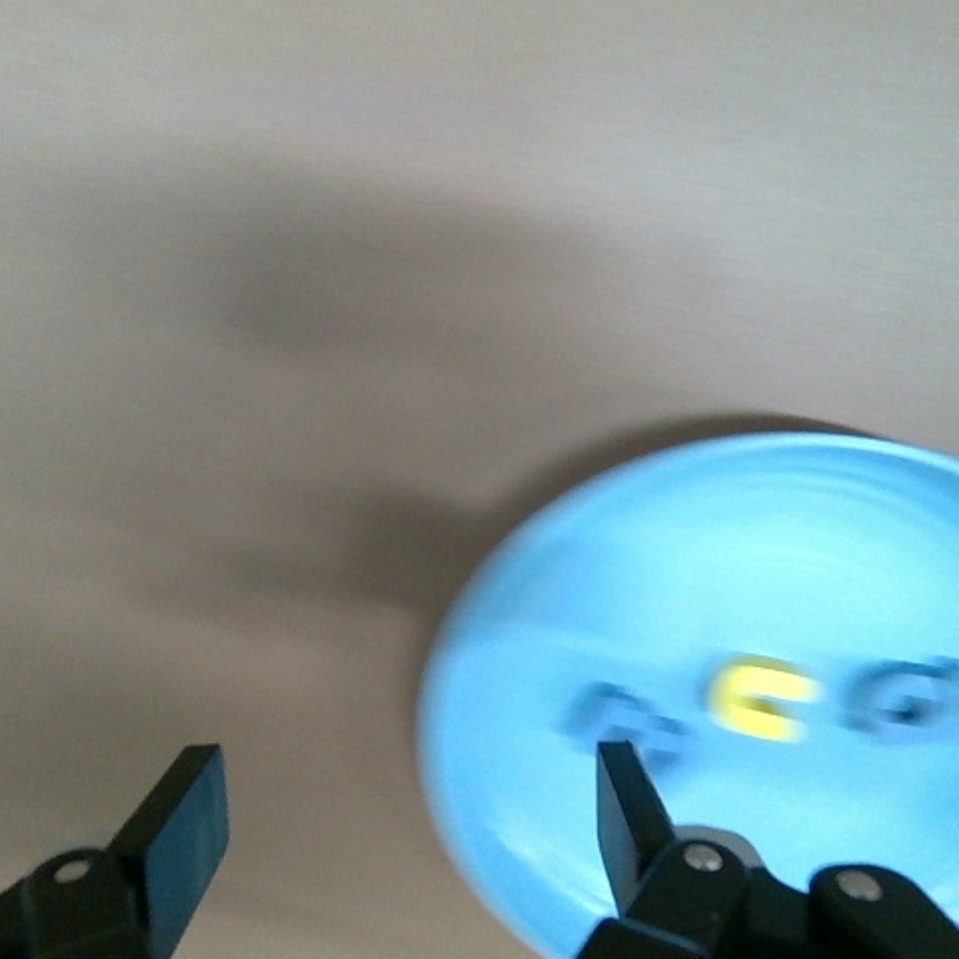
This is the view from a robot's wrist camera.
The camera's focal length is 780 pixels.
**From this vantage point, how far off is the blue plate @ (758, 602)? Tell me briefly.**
The depth is 0.223m.

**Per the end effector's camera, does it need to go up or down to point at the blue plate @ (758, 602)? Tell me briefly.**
That's a move up.

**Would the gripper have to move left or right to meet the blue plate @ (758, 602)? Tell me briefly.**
Going by the photo, right.

